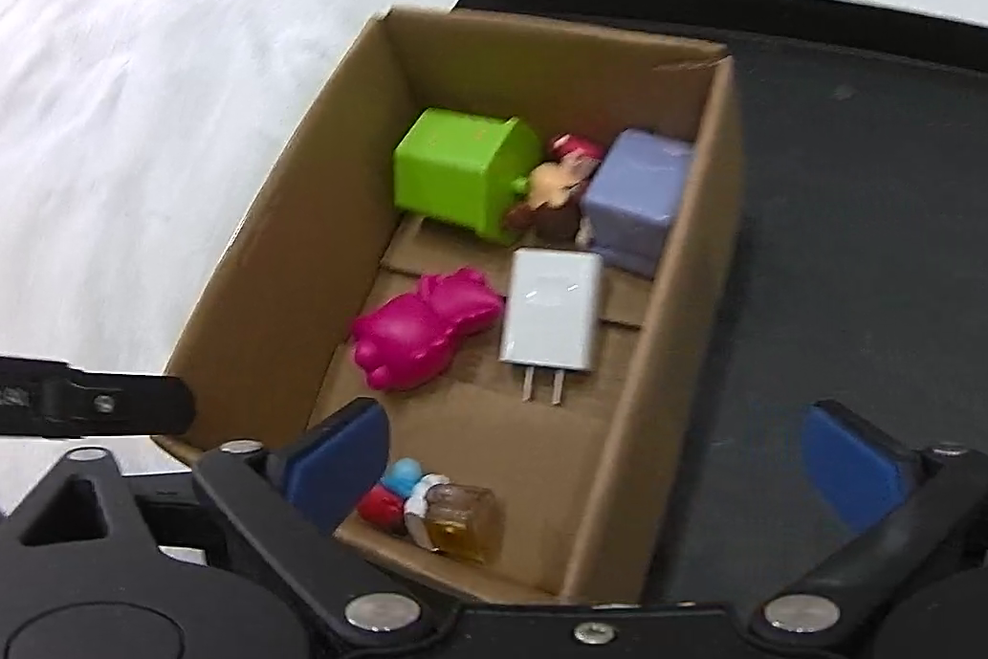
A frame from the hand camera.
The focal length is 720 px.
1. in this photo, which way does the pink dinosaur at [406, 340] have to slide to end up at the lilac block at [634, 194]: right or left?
right
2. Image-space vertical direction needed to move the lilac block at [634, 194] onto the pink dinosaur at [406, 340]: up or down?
down
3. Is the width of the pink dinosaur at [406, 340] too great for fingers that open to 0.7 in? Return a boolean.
true
